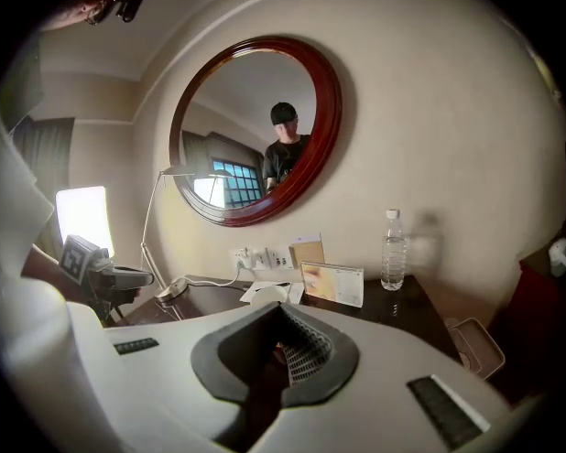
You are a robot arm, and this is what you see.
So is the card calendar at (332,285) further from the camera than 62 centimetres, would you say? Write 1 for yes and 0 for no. 0
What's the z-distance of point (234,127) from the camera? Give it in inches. 17
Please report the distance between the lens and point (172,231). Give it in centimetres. 73
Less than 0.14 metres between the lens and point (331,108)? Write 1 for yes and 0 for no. 0
